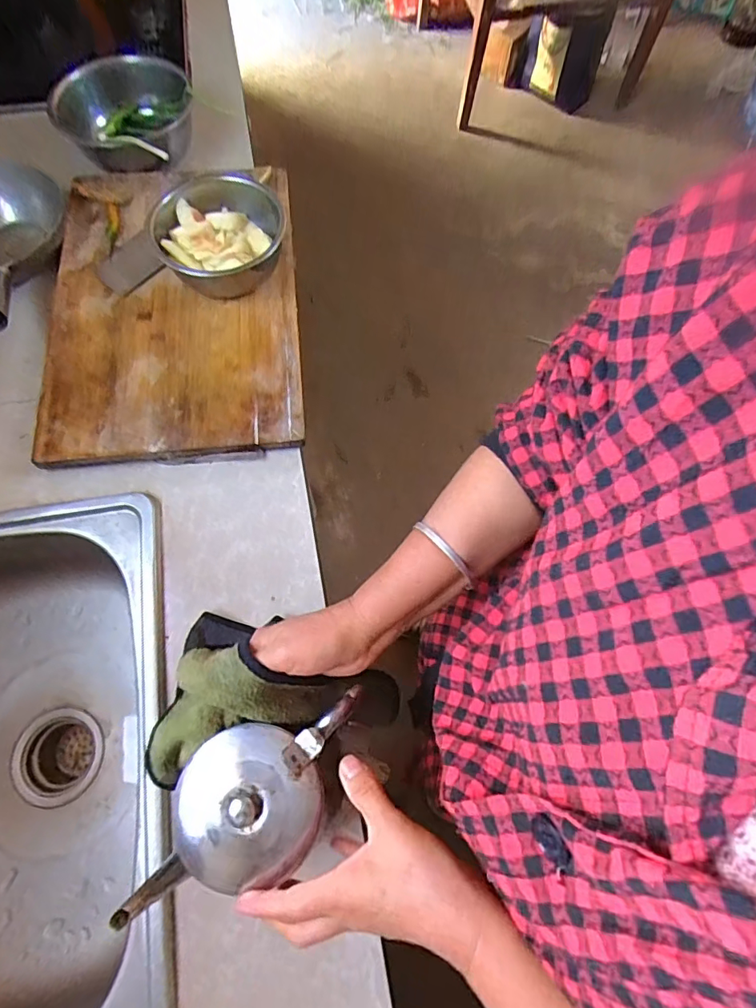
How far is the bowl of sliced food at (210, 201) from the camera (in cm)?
64.8
